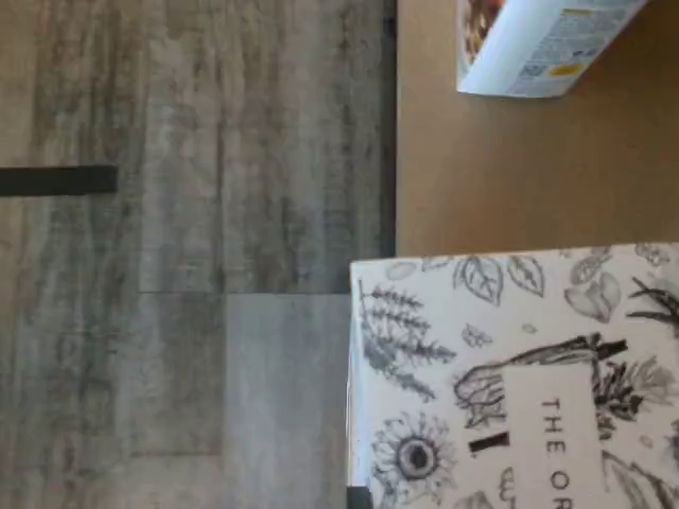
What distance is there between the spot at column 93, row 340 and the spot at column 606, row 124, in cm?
Estimated: 32.0 centimetres.
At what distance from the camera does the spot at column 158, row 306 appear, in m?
I'd say 0.394 metres.
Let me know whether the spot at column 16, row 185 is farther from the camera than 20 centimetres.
yes
